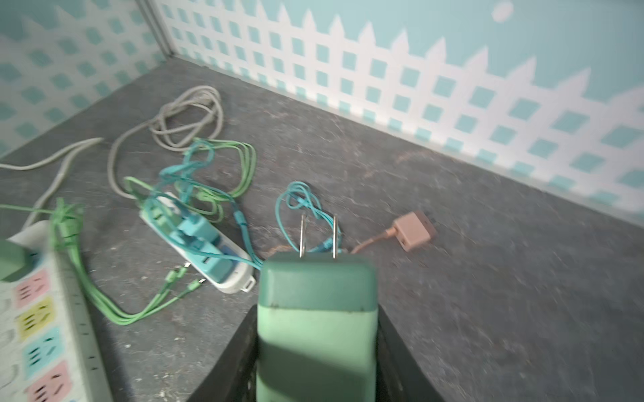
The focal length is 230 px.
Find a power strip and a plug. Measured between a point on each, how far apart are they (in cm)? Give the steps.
Power strip: at (52, 369), depth ≈ 23.4 cm
Plug: at (414, 228), depth ≈ 31.4 cm
Difference across the image ≈ 43.1 cm
Depth difference = 31.4 - 23.4 = 8.0 cm
Distance = √(difference across the image² + depth difference²) = √(43.1² + 8.0²) = 43.8 cm
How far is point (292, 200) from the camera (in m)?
0.38
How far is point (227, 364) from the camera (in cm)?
6.6
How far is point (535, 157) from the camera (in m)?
0.39
